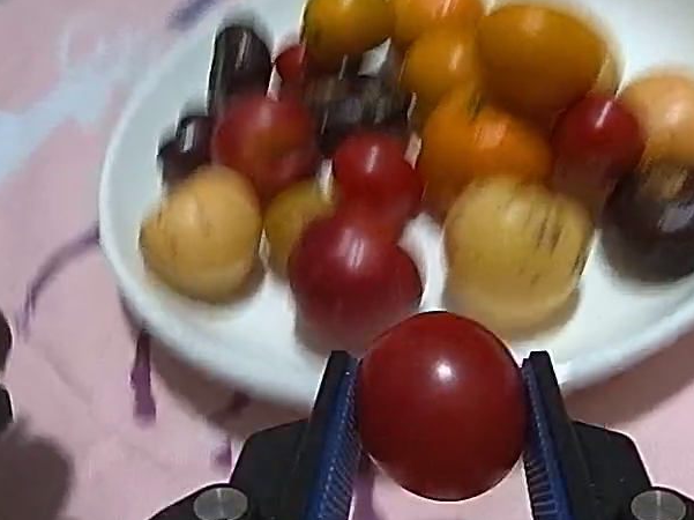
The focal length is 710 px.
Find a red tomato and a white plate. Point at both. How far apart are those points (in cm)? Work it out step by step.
Red tomato: at (440, 405), depth ≈ 10.2 cm
White plate: at (658, 13), depth ≈ 29.5 cm
Offset across the image ≈ 14.5 cm
Depth offset = 29.5 − 10.2 = 19.3 cm
Distance = √(offset across the image² + depth offset²) = √(14.5² + 19.3²) = 24.1 cm
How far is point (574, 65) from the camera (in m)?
0.210
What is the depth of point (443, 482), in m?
0.104
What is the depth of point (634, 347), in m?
0.165
